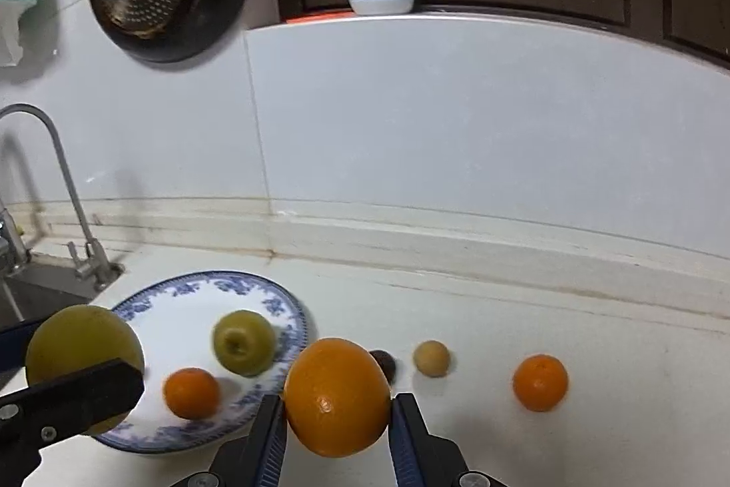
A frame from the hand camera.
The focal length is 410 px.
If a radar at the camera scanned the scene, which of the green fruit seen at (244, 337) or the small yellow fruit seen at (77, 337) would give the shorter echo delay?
the small yellow fruit
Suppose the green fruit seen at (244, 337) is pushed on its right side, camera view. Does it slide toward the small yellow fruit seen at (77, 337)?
yes
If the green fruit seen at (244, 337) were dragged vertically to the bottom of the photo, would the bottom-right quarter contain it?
no
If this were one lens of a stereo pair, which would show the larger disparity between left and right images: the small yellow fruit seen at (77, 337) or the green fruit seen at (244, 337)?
the small yellow fruit
